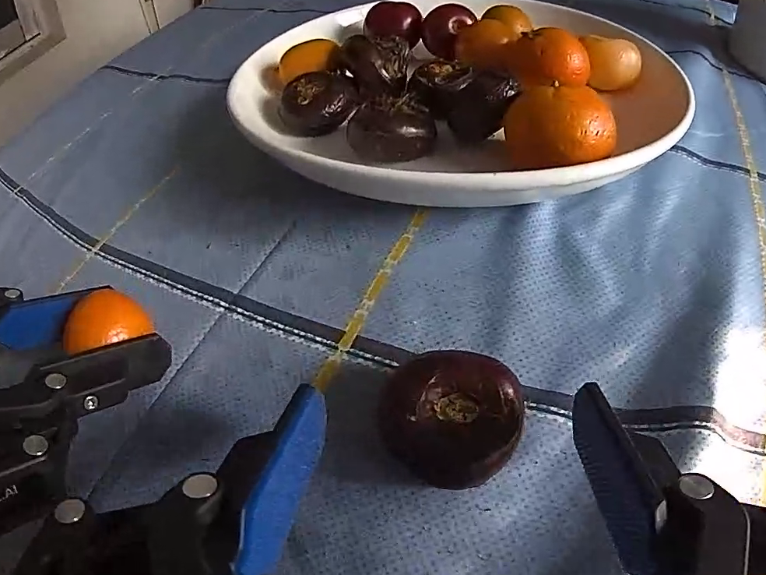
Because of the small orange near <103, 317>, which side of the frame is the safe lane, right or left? right
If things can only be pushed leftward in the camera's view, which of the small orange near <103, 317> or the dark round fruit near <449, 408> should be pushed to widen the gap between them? the small orange
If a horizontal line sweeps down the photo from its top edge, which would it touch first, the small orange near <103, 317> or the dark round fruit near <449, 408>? the small orange
